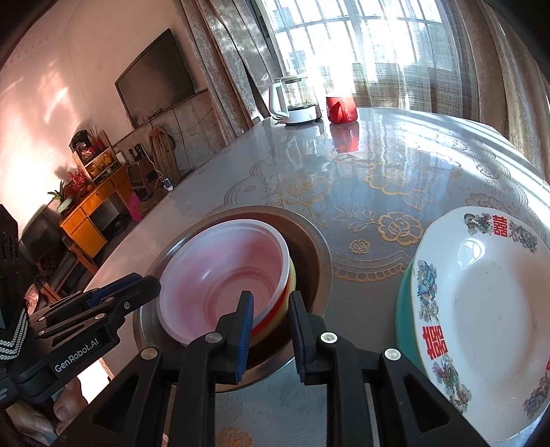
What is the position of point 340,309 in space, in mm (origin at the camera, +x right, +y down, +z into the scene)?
(57, 73, 165)

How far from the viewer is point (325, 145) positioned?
0.449 meters

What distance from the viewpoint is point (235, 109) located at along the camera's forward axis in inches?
45.05

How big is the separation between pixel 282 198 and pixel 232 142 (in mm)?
444

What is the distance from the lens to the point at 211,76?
1.004m

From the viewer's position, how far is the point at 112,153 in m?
2.158

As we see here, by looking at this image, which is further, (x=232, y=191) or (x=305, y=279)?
(x=232, y=191)

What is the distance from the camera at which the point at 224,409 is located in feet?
0.380

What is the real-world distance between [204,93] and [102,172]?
193.2cm

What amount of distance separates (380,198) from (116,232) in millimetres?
2994

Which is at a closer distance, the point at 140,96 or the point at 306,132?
the point at 306,132

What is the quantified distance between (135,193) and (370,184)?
2603 mm

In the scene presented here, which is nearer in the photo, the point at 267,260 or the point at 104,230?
the point at 267,260

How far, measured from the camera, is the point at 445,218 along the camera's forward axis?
0.453ft

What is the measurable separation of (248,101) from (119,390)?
1170 mm

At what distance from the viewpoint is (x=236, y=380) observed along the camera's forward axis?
0.201ft

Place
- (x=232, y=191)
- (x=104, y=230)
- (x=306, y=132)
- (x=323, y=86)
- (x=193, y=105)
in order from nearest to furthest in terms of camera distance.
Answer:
(x=232, y=191) < (x=306, y=132) < (x=323, y=86) < (x=193, y=105) < (x=104, y=230)

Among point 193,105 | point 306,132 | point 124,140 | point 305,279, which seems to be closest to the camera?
point 305,279

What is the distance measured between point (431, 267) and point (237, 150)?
0.555 m

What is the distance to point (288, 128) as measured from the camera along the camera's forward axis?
2.056ft

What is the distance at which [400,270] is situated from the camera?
0.573 feet

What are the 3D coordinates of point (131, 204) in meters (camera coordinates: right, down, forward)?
(-1.753, -0.271, 2.169)

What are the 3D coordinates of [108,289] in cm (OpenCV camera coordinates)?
(-14.2, 5.3, 13.3)
